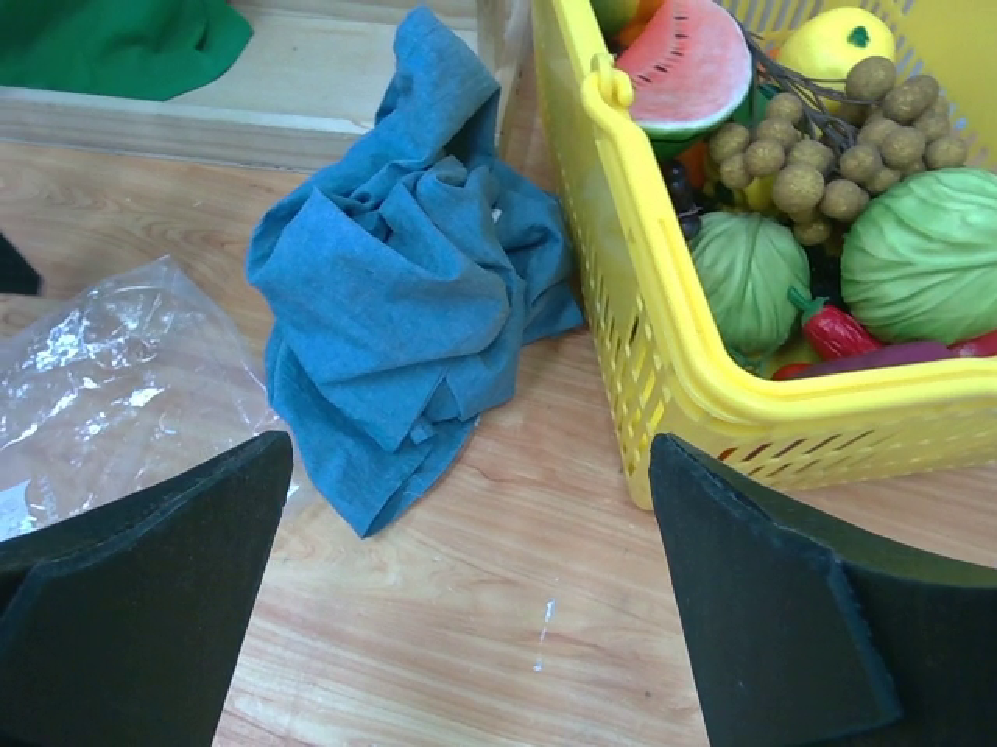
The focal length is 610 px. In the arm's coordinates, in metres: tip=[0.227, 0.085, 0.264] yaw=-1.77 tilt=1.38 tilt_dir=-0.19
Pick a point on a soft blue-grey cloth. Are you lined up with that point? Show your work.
Soft blue-grey cloth: pixel (455, 268)
Where the gripper would land if it went straight down: (483, 604)
Offset right in the picture ~ -0.015 m
Offset up in the picture ~ 0.151 m
Picture right, in the arm's axes = (cos(yaw), sin(yaw)) = (cos(-1.77), sin(-1.77)) = (-0.198, -0.980)
Picture up, in the arm's axes = (-sin(yaw), cos(yaw)) = (0.980, -0.198)
Move = offset right * picture right + offset up * picture up = -0.015 * (-0.198, -0.980) + 0.151 * (0.980, -0.198) = (0.151, -0.015) m
Goal = tip + move = (0.227, 0.085) + (0.151, -0.015) = (0.378, 0.070) m
Distance to move = sqrt(0.151**2 + (-0.015)**2) = 0.152 m
Lined up (within 0.02 m)? 0.152 >= 0.02, so no
